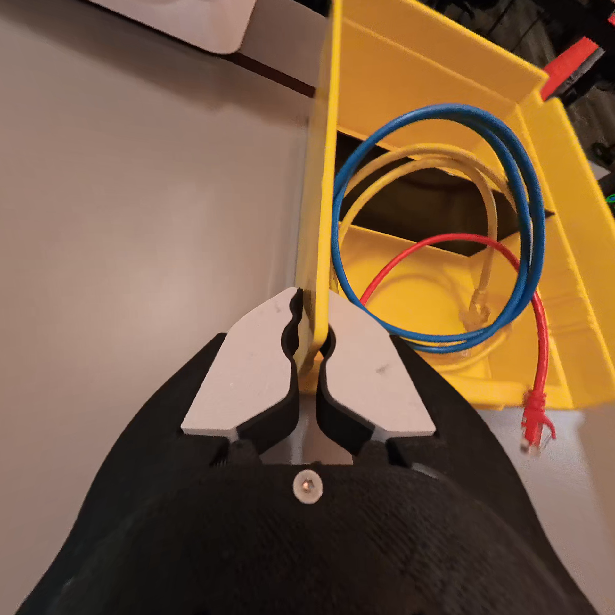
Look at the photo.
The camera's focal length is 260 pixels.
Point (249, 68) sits 0.272 m from the camera.
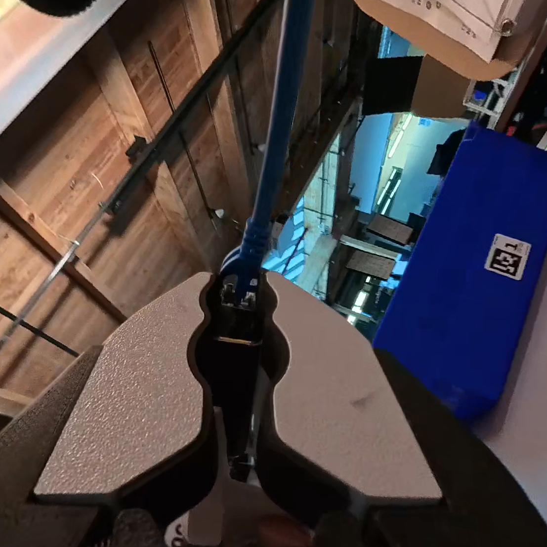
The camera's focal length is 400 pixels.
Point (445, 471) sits 0.068 m from the camera.
